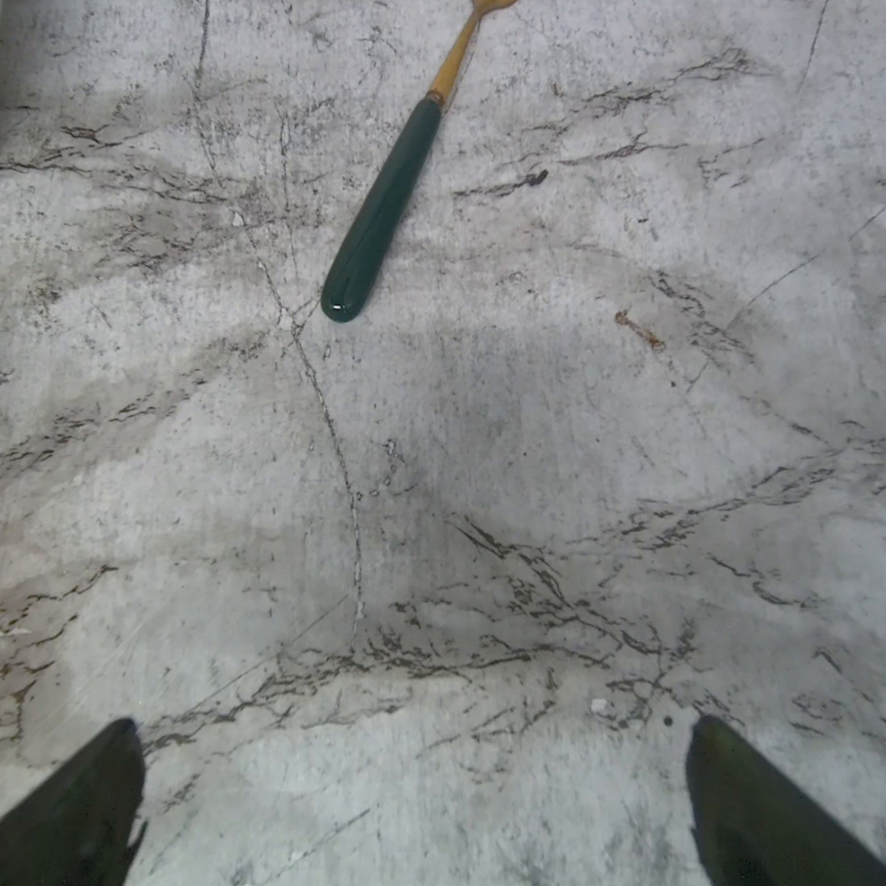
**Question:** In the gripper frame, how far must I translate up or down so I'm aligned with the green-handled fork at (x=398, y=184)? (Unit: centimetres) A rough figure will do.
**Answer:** Up by 7 centimetres

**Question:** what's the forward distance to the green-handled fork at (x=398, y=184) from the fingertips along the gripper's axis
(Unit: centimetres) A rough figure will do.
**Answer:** 15 centimetres

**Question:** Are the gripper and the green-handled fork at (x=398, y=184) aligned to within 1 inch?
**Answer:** No

